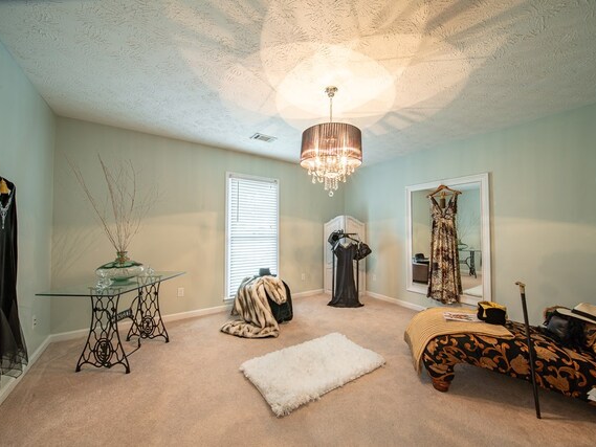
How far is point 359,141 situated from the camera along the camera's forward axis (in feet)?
6.92

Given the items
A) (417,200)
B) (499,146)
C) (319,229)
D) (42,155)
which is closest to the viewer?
(42,155)

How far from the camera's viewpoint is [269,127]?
307 centimetres

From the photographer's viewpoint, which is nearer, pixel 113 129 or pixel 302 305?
pixel 113 129

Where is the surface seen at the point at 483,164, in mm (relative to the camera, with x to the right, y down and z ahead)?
(2517, -794, 3209)

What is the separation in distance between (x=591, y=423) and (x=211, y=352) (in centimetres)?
301

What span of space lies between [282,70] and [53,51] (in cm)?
172

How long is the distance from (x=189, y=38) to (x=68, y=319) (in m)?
3.29

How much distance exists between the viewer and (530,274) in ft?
9.15

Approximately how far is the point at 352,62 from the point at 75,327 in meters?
4.06

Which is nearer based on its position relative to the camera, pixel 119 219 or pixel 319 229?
pixel 119 219

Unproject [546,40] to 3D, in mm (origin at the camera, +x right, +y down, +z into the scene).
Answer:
(1705, -1257, 1617)

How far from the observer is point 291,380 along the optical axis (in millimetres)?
1978

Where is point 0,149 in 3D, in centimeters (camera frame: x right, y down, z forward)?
(-218, -54, 179)

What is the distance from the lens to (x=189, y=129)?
3165 mm

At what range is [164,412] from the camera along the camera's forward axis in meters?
1.69

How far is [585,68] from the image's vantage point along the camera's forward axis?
1896 mm

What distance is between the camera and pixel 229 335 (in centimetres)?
294

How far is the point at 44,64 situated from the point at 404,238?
469 centimetres

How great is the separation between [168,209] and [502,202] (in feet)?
14.7

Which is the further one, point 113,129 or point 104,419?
point 113,129

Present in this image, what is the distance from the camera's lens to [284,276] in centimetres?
443

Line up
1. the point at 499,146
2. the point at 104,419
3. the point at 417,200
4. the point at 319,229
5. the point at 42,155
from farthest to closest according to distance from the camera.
the point at 319,229, the point at 417,200, the point at 499,146, the point at 42,155, the point at 104,419
